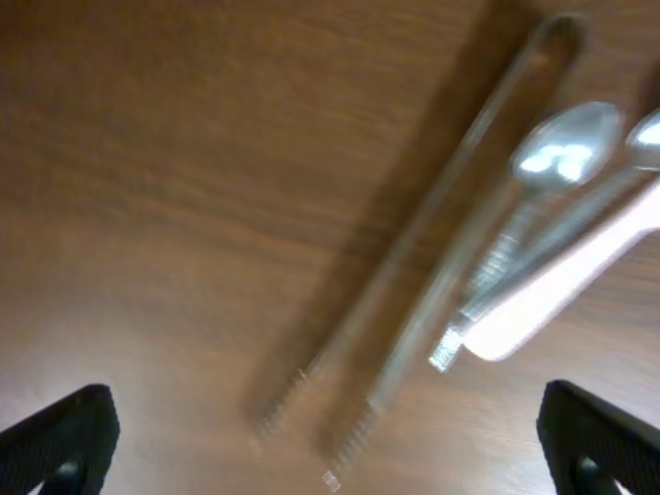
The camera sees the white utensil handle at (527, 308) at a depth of 204 mm.
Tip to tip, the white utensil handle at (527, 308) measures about 95 mm.
